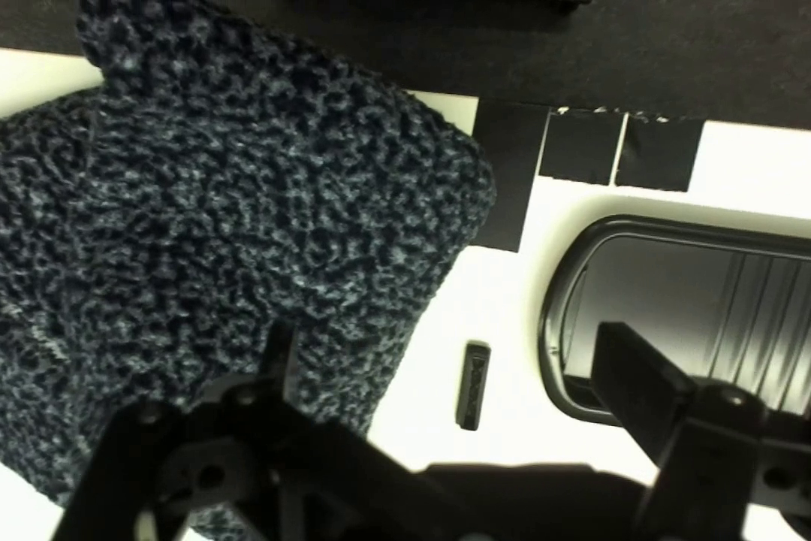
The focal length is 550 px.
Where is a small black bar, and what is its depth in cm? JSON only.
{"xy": [472, 385], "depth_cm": 41.8}
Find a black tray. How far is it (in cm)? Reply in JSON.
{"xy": [663, 285], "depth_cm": 37.7}
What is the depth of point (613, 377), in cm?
14.5
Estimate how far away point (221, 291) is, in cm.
30.6
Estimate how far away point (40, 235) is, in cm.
32.6
